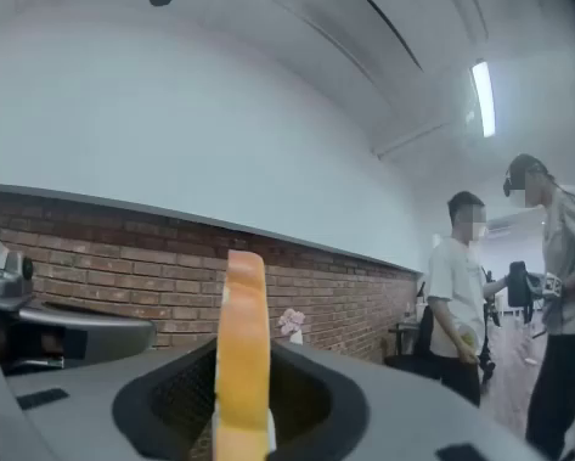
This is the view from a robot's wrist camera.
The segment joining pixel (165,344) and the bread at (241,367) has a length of 77.6 centimeters.
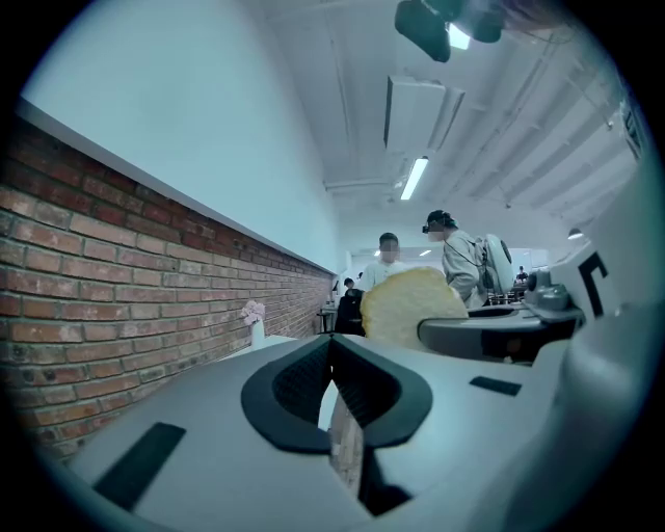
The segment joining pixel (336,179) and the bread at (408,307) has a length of 305.9 centimeters.
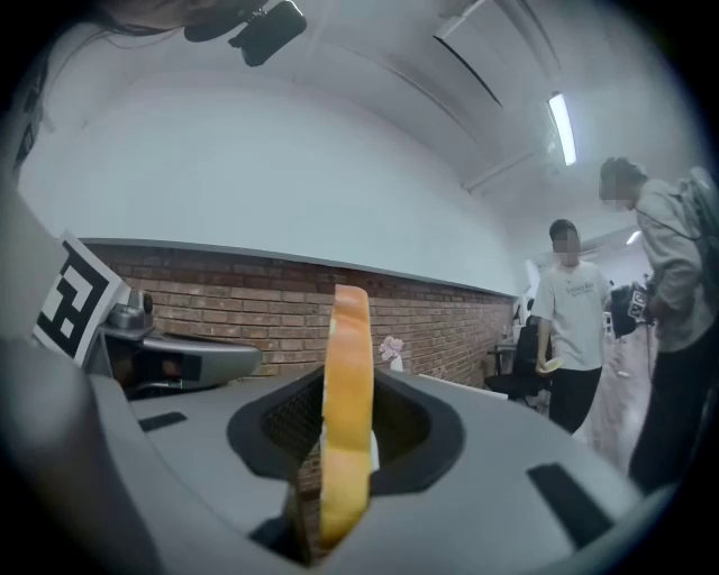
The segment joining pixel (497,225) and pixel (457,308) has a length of 205.3 centimeters.
